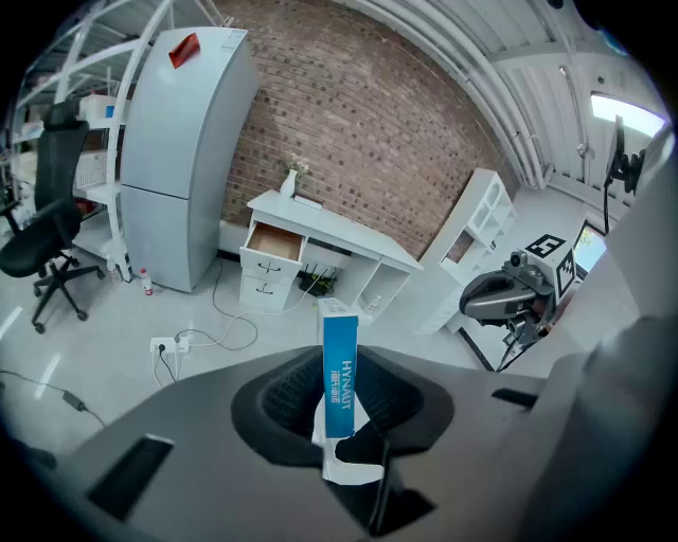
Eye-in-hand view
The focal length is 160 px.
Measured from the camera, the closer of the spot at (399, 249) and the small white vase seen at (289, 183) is the small white vase seen at (289, 183).
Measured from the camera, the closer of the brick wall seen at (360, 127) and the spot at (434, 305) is the brick wall seen at (360, 127).
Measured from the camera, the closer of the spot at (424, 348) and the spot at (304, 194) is the spot at (304, 194).
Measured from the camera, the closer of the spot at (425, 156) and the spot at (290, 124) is the spot at (290, 124).
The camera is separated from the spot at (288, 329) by 1.21m.
